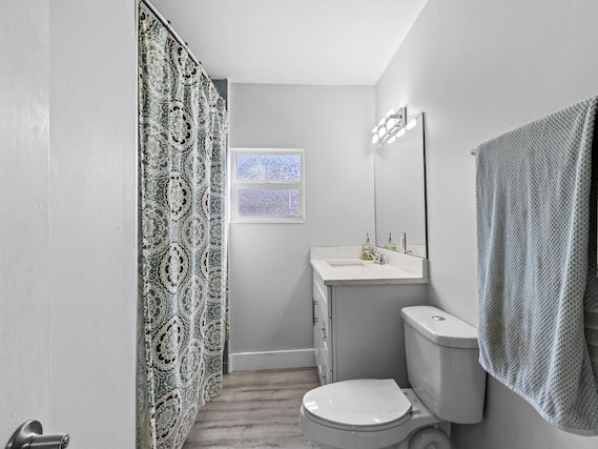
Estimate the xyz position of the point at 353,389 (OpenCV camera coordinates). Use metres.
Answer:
(0.26, 0.77, 1.62)

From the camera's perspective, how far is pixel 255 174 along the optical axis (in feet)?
10.1

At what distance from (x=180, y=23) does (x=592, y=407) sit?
8.51ft

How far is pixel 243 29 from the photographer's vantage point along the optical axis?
2.25m

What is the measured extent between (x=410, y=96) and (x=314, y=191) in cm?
117

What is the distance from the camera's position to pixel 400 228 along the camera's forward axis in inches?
94.2

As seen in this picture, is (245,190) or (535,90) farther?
(245,190)

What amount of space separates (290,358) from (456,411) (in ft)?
5.93

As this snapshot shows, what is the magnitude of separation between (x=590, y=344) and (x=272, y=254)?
2437mm

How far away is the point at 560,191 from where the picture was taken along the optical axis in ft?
2.69

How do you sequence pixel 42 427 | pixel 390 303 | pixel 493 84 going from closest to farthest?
1. pixel 42 427
2. pixel 493 84
3. pixel 390 303

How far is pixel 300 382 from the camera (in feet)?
8.94

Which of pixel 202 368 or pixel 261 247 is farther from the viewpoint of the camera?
pixel 261 247

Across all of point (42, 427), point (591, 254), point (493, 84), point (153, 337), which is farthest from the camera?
point (153, 337)

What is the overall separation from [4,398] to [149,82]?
1.39m

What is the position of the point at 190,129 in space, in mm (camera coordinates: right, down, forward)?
(-576, -505, 1885)

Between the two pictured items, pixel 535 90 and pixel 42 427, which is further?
pixel 535 90

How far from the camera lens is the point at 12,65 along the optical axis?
45 centimetres

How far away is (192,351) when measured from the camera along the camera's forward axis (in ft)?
6.49

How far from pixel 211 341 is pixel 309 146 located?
5.78 feet

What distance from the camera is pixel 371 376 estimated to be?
1.88m

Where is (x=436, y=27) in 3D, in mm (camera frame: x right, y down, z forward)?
(724, -1032, 1808)

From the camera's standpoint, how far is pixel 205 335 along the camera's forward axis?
234 centimetres
